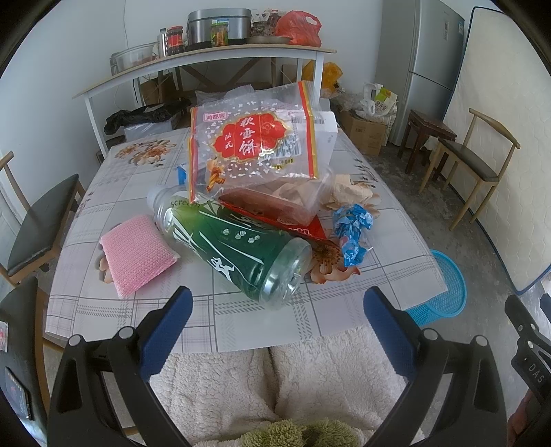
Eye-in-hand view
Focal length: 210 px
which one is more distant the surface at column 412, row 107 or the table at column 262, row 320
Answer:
surface at column 412, row 107
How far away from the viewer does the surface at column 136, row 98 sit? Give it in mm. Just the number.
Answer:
1124
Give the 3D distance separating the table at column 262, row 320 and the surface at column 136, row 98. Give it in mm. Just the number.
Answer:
1792
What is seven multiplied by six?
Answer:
Seven multiplied by six is forty-two.
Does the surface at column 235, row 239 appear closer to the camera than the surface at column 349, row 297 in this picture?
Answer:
Yes
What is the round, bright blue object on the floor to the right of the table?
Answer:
It is a plastic basin.
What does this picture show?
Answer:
A gripper's black fingers reach toward a cluttered table in a room with chairs, a shelf and a fridge.
